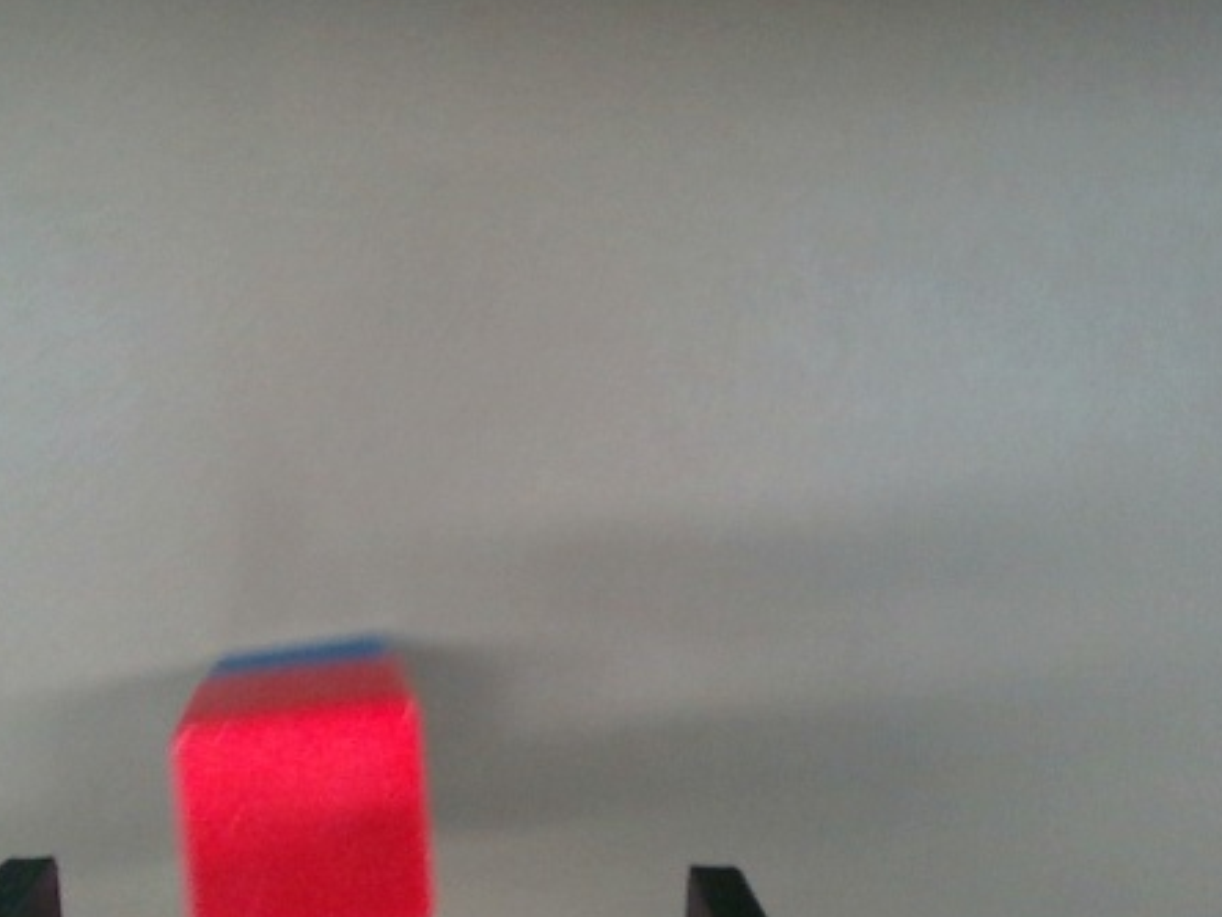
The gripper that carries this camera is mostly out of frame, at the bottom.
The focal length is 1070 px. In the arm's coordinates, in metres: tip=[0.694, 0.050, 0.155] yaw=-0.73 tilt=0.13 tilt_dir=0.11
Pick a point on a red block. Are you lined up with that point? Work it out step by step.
Red block: at (298, 755)
Spot straight below the gripper: (377, 785)
Gap right in the image ≈ -0.016 m
Gap up in the image ≈ 0.007 m
Image right, in the arm's axes = (cos(yaw), sin(yaw)) = (cos(-0.73), sin(-0.73)) = (0.745, -0.667)
Image up, in the arm's axes = (-sin(yaw), cos(yaw)) = (0.667, 0.745)
Move = gap right * image right + gap up * image up = -0.016 * (0.745, -0.667) + 0.007 * (0.667, 0.745) = (-0.007, 0.016) m
Goal = tip + move = (0.694, 0.050) + (-0.007, 0.016) = (0.687, 0.066) m
Length of the move = sqrt((-0.007)^2 + 0.016^2) = 0.017 m
Lined up (within 0.02 m)? 0.017 < 0.02, so yes
